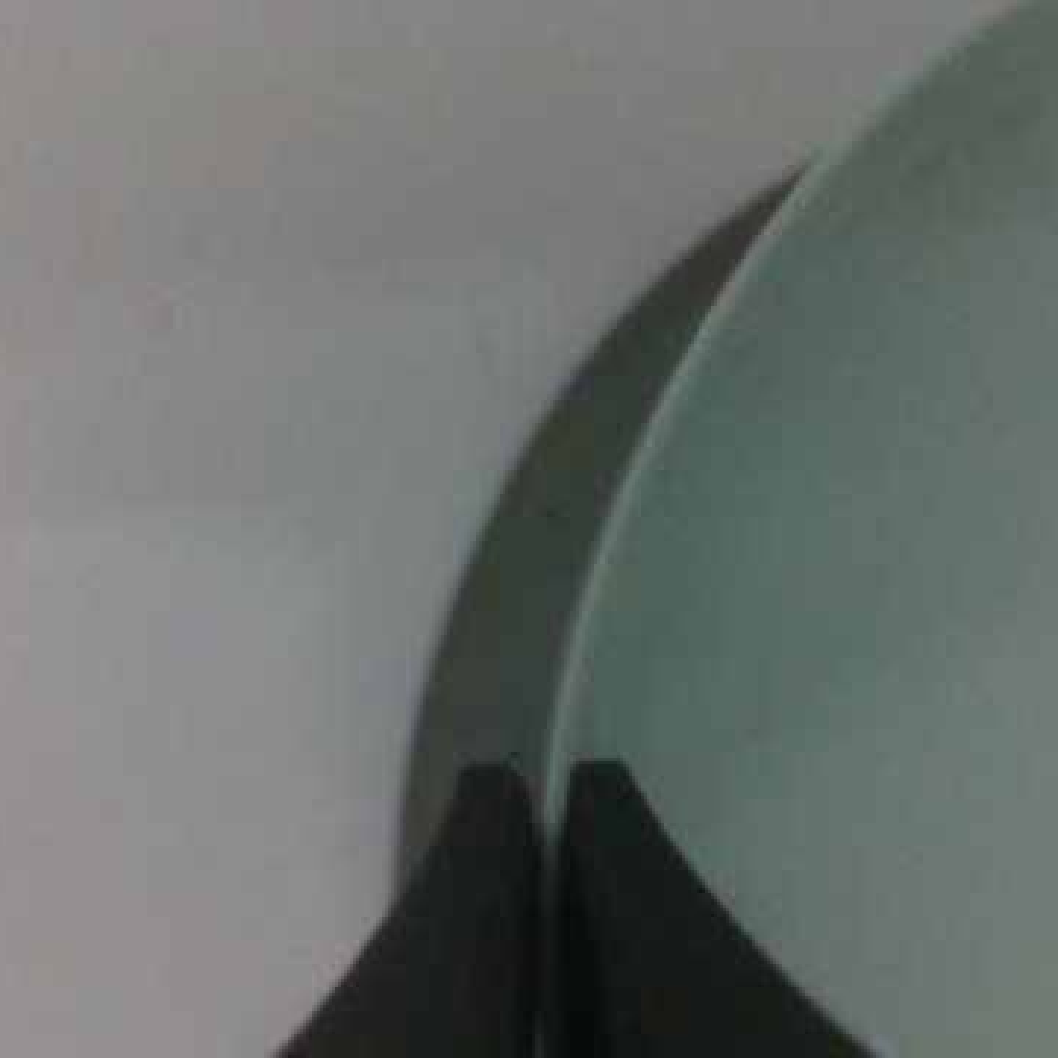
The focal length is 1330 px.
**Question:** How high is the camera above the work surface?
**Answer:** Approx. 15.2 cm.

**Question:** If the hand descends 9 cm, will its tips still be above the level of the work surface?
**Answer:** Nope.

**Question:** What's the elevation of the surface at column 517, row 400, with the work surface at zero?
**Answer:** Approx. 0.0 cm.

